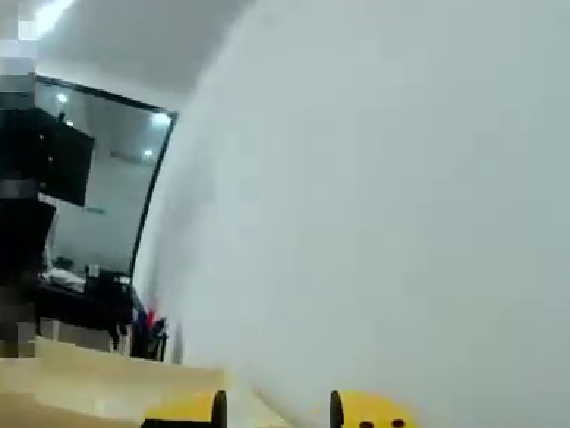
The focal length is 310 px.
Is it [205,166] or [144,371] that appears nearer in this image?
[144,371]

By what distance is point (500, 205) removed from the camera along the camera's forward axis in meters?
0.14

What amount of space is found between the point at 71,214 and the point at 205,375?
2501 mm

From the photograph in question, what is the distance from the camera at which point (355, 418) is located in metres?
0.09

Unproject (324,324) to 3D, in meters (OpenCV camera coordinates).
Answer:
(0.032, 0.087, 0.234)

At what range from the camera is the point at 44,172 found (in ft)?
3.16

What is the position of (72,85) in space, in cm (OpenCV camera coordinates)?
(-190.9, -123.7, 218.6)

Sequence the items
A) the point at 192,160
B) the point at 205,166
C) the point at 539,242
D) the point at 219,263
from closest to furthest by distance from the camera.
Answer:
the point at 539,242, the point at 219,263, the point at 205,166, the point at 192,160

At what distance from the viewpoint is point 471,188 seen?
15.5cm

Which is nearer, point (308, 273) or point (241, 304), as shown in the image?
point (308, 273)

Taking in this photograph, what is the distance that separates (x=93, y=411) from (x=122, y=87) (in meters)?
2.81

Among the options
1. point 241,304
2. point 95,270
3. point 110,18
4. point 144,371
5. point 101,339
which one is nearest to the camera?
point 144,371

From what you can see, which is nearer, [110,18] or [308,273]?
[308,273]

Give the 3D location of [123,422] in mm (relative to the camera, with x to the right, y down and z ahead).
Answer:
(-102, 127, 142)

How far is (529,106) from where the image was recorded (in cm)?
12.7

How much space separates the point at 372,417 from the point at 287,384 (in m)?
0.19

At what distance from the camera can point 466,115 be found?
16.8 cm

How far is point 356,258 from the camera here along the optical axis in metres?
0.23

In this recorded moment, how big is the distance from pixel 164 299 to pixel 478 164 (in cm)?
92.9

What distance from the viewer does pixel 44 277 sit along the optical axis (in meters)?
1.06

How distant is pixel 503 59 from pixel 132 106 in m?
2.89

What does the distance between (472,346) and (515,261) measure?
0.05m

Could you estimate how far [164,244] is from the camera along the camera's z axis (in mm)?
1153
